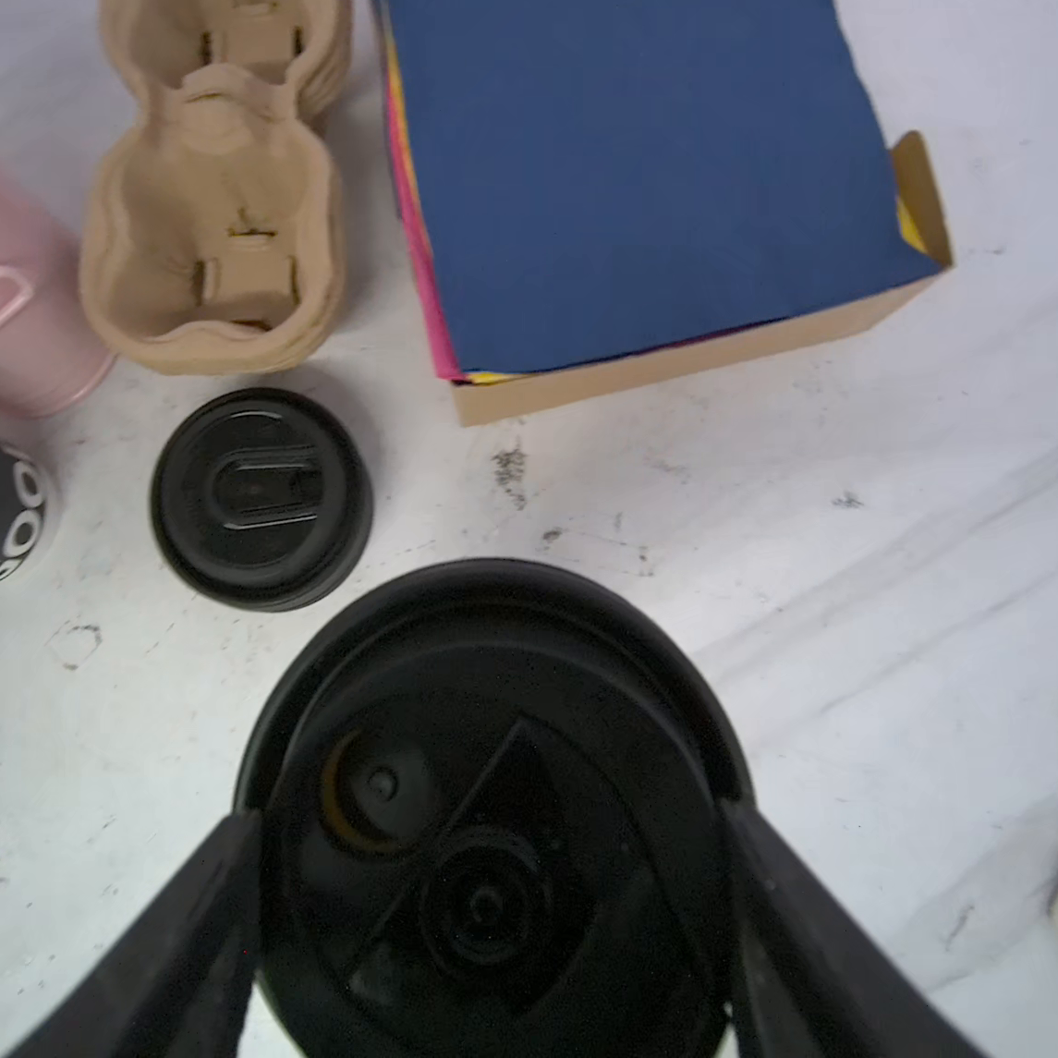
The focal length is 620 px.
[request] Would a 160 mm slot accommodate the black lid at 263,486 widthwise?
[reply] Yes
